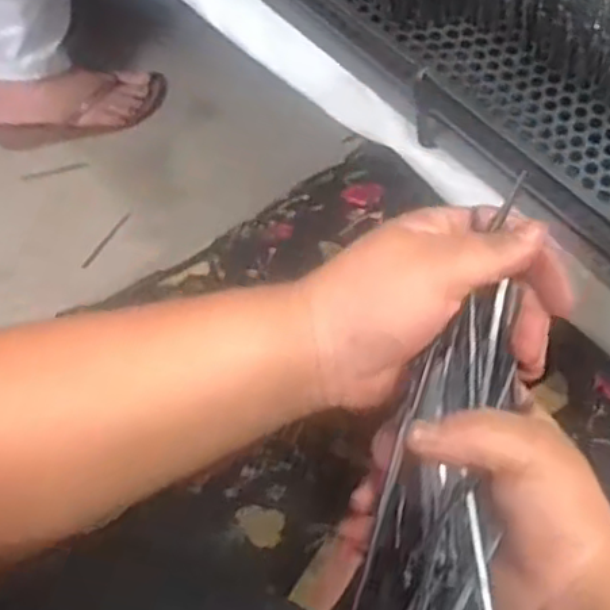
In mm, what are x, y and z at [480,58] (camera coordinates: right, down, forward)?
(111, -155, 492)

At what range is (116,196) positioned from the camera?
114.9 centimetres

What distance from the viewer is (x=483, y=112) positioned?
47.7cm

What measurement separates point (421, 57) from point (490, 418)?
256mm

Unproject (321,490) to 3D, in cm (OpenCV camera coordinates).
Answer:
(1.1, 8.7, 40.7)

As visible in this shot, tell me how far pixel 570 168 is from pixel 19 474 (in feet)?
1.019

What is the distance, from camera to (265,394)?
364 mm

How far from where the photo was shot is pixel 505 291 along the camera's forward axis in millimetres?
359

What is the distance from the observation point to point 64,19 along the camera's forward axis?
1118 millimetres

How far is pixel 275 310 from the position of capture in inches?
14.22

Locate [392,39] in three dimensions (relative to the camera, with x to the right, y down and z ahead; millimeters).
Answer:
(57, -170, 510)

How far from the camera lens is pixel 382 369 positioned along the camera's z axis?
0.366m

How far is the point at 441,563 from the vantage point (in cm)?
34.6

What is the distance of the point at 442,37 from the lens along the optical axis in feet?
1.644
